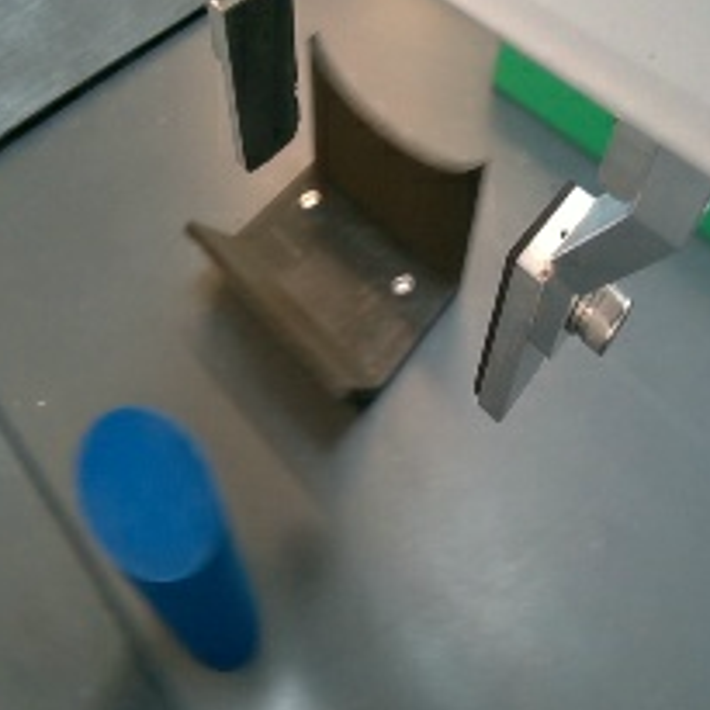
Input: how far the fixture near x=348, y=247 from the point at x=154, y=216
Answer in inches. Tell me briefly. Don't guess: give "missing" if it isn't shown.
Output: Roughly 5.1 inches in a straight line.
